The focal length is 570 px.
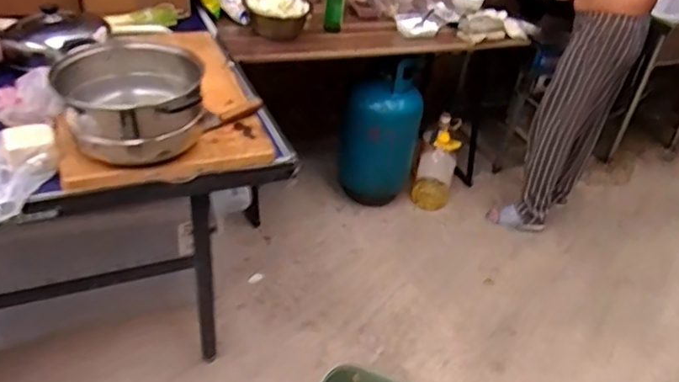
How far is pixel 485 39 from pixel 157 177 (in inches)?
49.35

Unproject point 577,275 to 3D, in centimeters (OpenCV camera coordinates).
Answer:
(87.8, 31.2, 203.3)

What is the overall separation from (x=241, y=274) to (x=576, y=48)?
1.403 meters

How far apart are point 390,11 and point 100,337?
4.628 feet

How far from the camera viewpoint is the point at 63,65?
1.270 m

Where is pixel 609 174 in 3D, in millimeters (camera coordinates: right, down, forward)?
(1275, -78, 2597)

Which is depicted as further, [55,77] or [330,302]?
[330,302]

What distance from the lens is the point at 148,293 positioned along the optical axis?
178.4cm

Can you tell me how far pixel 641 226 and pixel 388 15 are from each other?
4.440 feet

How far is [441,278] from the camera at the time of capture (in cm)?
203.9

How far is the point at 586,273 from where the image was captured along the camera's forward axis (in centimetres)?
204.8

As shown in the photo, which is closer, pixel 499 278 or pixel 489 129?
pixel 499 278

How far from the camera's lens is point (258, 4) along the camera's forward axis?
1.735m

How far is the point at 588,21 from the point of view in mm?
1906

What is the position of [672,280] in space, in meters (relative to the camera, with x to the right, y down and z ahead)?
(1.262, 0.339, 2.058)

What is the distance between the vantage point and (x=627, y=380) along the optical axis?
5.616 feet

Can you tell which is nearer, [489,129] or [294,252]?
[294,252]

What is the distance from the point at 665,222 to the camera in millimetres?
2315

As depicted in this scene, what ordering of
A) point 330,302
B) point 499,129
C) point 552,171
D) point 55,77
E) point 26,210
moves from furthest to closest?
1. point 499,129
2. point 552,171
3. point 330,302
4. point 55,77
5. point 26,210

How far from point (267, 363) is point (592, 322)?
42.80 inches

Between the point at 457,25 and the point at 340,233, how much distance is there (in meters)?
0.881

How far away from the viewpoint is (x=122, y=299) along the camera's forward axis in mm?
1766

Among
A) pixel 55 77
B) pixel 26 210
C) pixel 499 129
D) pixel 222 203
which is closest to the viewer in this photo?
pixel 26 210
